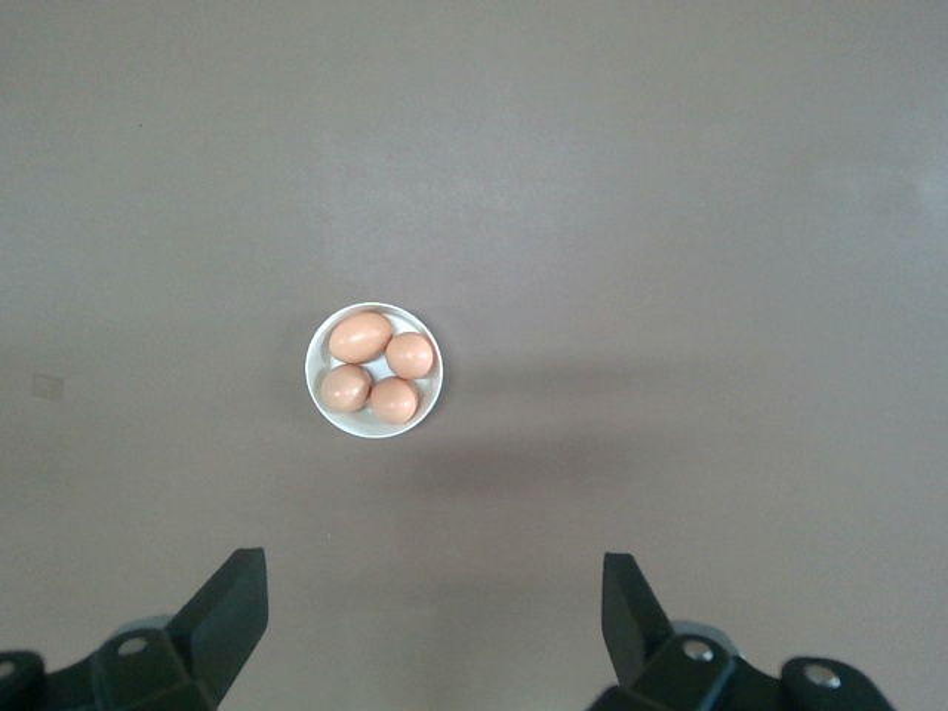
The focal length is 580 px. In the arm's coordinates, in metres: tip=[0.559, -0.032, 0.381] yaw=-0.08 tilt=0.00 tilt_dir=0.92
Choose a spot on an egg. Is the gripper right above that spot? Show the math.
Egg: pixel (360, 336)
Where the gripper would land: (461, 375)
Offset right in the picture ≈ -0.086 m
Offset up in the picture ≈ 0.040 m
Picture right, in the arm's axes = (cos(yaw), sin(yaw)) = (cos(-0.08), sin(-0.08)) = (0.997, -0.080)
Picture up, in the arm's axes = (-sin(yaw), cos(yaw)) = (0.080, 0.997)
Move = offset right · picture right + offset up · picture up = -0.086 · (0.997, -0.080) + 0.040 · (0.080, 0.997) = (-0.083, 0.047) m
Target = tip + move = (0.559, -0.032) + (-0.083, 0.047) = (0.476, 0.015) m
Length of the move = √((-0.083)² + 0.047²) = 0.095 m
Lined up (within 0.02 m)? 0.095 ≥ 0.02, so no
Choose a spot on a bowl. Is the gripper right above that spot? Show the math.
Bowl: pixel (360, 422)
Where the gripper would land: (461, 375)
Offset right in the picture ≈ -0.089 m
Offset up in the picture ≈ -0.036 m
Picture right, in the arm's axes = (cos(yaw), sin(yaw)) = (cos(-0.08), sin(-0.08)) = (0.997, -0.080)
Picture up, in the arm's axes = (-sin(yaw), cos(yaw)) = (0.080, 0.997)
Move = offset right · picture right + offset up · picture up = -0.089 · (0.997, -0.080) + (-0.036) · (0.080, 0.997) = (-0.092, -0.029) m
Target = tip + move = (0.559, -0.032) + (-0.092, -0.029) = (0.467, -0.061) m
Length of the move = √((-0.092)² + (-0.029)²) = 0.096 m
Lined up (within 0.02 m)? 0.096 ≥ 0.02, so no
